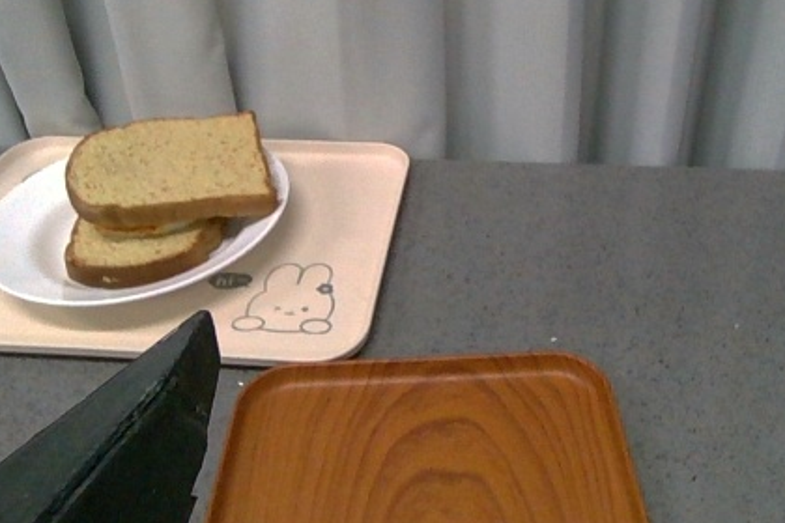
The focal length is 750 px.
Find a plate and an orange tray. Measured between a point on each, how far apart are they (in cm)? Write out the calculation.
Plate: at (25, 228), depth ≈ 59.5 cm
Orange tray: at (470, 479), depth ≈ 39.7 cm
Offset across the image ≈ 37.1 cm
Depth offset = 59.5 − 39.7 = 19.8 cm
Distance = √(offset across the image² + depth offset²) = √(37.1² + 19.8²) = 42.1 cm
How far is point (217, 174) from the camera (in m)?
0.543
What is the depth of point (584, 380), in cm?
45.0
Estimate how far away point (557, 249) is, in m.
0.571
